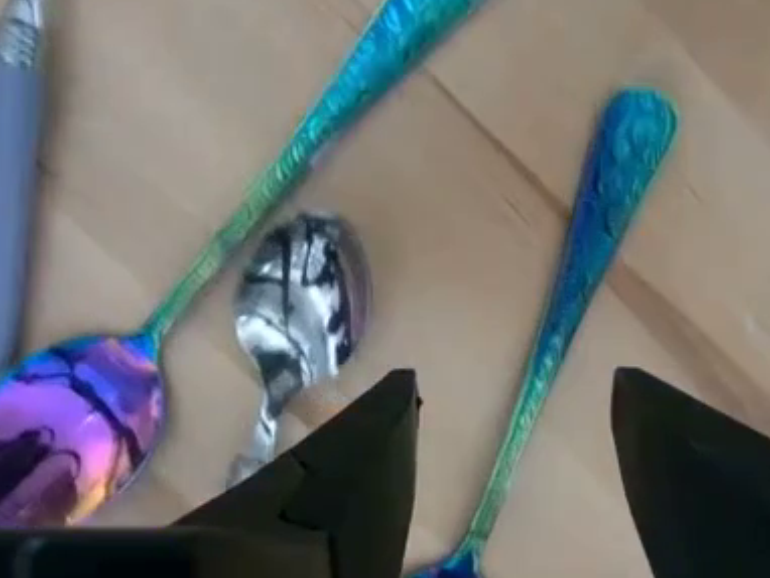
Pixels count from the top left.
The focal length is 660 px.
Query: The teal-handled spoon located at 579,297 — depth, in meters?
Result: 0.176 m
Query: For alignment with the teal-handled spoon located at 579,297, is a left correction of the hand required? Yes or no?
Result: no
